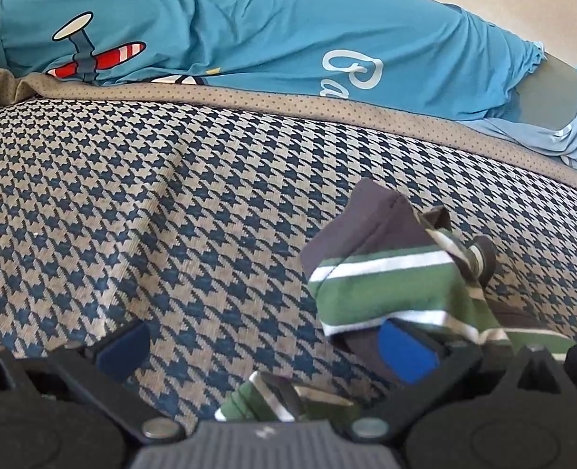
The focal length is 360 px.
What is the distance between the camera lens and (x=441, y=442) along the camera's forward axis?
0.168ft

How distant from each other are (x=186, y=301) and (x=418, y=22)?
424 millimetres

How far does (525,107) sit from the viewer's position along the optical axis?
41.1 centimetres

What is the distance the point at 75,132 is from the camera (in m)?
0.337

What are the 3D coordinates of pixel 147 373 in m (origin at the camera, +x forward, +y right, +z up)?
(0.186, -0.082, -0.082)

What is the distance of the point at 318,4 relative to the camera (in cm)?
37.4

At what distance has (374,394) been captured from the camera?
0.649 ft

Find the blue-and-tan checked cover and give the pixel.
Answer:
(76,217)

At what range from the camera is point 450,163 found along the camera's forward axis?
0.388m

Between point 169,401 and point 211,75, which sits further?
point 211,75

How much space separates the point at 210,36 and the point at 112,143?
186mm

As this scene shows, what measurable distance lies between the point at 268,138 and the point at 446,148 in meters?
0.230

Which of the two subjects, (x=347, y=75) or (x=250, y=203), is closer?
(x=250, y=203)

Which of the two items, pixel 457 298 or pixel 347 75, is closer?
pixel 457 298

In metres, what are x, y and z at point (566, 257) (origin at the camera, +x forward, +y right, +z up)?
(0.311, 0.318, -0.024)

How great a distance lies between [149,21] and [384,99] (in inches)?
12.84

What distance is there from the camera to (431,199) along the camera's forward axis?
33.5cm

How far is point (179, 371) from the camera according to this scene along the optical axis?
192 millimetres
